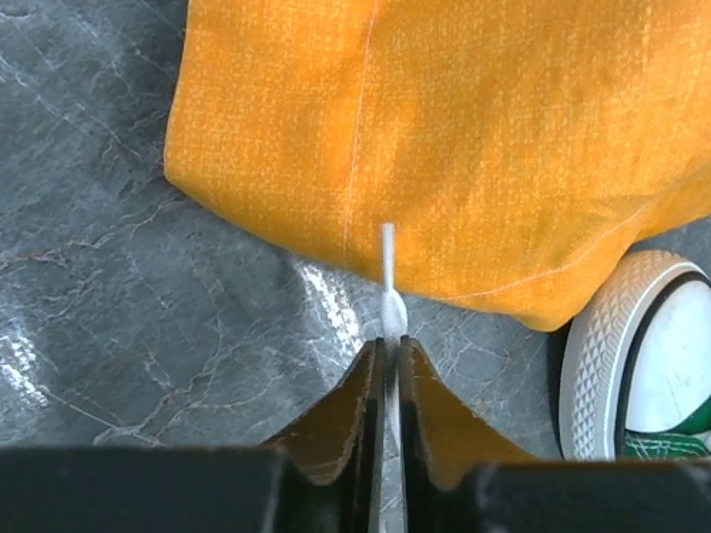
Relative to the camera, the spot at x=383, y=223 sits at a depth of 0.14 m.
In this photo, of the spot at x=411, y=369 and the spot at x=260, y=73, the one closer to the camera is the spot at x=411, y=369.
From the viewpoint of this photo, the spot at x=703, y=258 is 0.26 m away.
